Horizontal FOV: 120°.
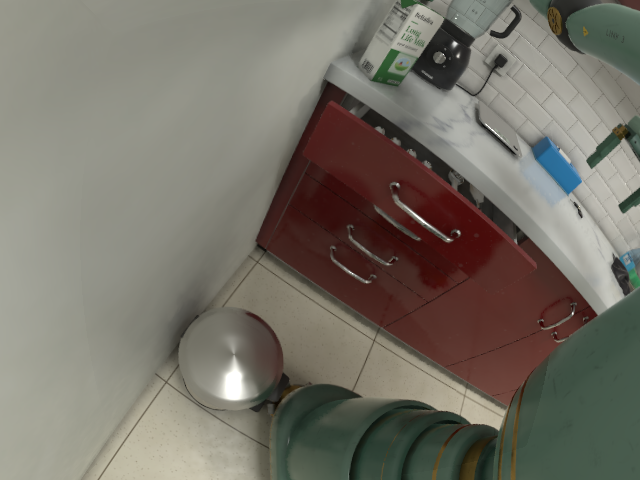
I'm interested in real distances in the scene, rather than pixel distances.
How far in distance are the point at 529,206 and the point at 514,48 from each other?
0.60 metres

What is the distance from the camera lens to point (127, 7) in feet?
0.39

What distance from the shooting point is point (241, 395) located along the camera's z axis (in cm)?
59.2

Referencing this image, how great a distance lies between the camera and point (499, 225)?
0.71 metres

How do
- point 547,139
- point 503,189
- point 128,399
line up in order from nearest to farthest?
point 503,189 → point 128,399 → point 547,139

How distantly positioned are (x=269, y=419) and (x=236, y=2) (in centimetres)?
107.9

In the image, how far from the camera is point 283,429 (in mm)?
684

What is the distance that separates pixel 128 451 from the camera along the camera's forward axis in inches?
25.82

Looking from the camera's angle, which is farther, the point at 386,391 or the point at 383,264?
the point at 386,391

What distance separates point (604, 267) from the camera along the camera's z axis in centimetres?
70.3

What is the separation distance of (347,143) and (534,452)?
0.55m

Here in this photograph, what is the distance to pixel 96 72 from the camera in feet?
0.44

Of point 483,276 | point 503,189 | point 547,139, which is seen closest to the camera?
point 503,189

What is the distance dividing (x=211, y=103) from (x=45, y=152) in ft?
0.62

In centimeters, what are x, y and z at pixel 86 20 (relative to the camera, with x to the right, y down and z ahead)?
(-12.7, -11.9, 10.0)

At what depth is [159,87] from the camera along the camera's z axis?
0.20m

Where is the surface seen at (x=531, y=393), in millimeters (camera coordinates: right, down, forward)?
(219, 159, 235)

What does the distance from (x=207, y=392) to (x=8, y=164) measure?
0.60 m

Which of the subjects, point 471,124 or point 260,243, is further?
point 260,243

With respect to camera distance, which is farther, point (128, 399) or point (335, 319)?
point (335, 319)

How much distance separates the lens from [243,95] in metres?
0.34

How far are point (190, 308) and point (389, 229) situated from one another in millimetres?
601

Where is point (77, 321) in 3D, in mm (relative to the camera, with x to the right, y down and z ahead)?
(-281, 94, 267)
